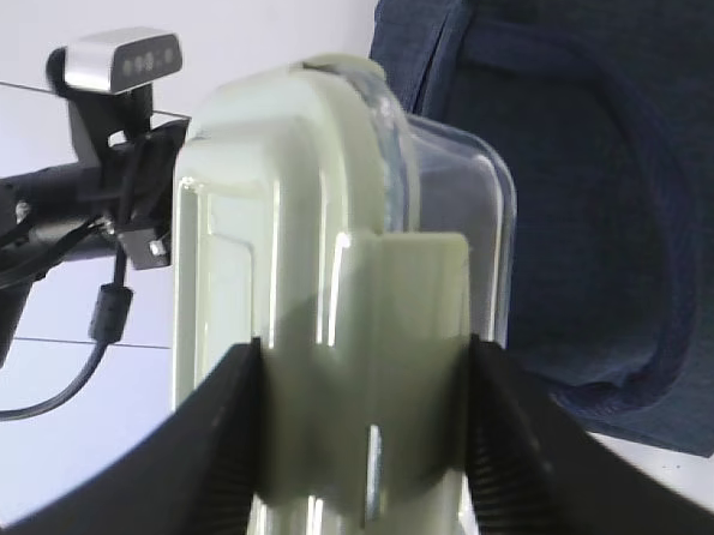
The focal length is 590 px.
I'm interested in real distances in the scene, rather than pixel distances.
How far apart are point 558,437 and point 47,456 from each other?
3.346 ft

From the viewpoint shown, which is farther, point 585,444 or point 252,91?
point 252,91

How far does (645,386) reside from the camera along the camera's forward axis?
0.795ft

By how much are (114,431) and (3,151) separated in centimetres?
45.1

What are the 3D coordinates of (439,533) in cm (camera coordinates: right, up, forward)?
(1.5, -4.8, 10.8)

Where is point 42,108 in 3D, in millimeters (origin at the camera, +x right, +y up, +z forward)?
(-400, 203, 759)

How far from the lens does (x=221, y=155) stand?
0.128 m

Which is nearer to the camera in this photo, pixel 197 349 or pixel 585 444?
pixel 585 444

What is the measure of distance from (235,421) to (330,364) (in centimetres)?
1.9

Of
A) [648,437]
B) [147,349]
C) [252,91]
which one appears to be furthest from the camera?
[147,349]

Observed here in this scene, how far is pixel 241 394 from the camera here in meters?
0.093

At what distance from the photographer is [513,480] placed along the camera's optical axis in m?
0.082

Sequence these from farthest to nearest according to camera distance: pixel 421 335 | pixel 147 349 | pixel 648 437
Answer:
pixel 147 349 → pixel 648 437 → pixel 421 335

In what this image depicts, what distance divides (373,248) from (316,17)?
0.837m

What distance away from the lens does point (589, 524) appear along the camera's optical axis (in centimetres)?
6.1

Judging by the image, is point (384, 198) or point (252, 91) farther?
point (252, 91)

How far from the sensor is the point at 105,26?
30.33 inches

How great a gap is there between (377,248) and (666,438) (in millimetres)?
247

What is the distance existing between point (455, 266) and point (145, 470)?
0.194 ft

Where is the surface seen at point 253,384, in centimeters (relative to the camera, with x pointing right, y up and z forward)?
(-1.7, -2.0, 10.0)

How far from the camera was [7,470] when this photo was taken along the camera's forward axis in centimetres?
91.8

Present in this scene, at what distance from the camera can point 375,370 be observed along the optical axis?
3.91 inches

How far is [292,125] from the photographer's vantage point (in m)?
0.110
